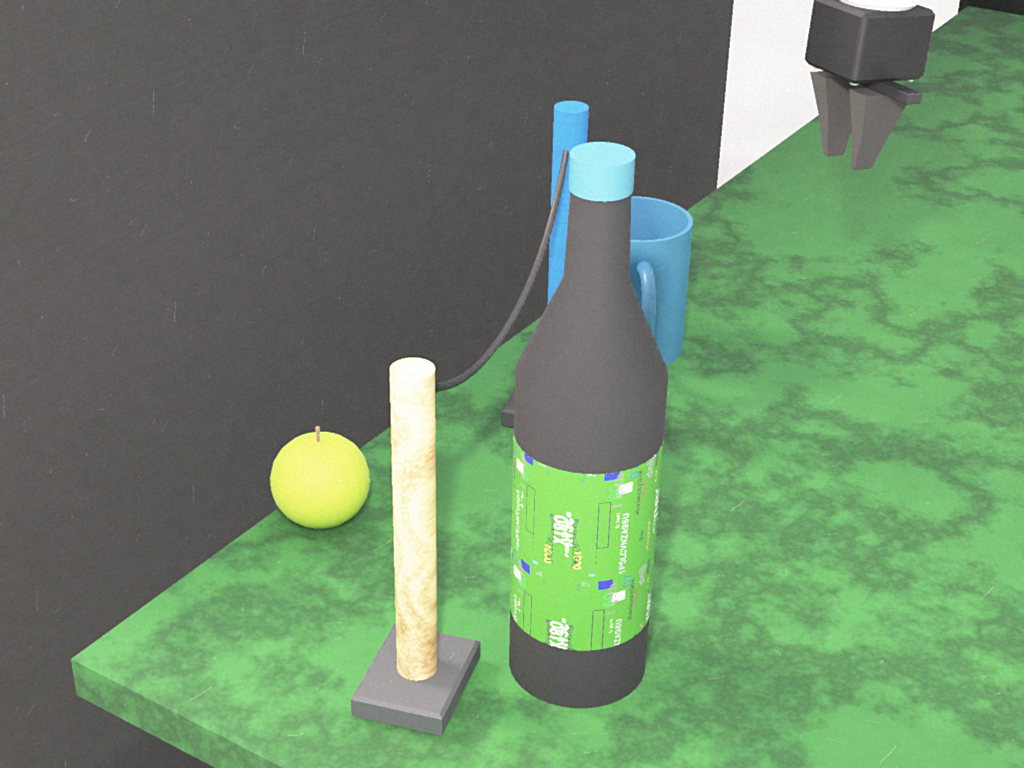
As the crow flies, the bottle at <587, 458> to the spot at pixel <915, 113> is 1.016 m.
The picture puts the bottle at <587, 458> at a depth of 0.753 m.
The camera depth at the spot at pixel <354, 480> is 0.947 m.
The distance between the lens and the spot at pixel <915, 113> is 1.636 m.
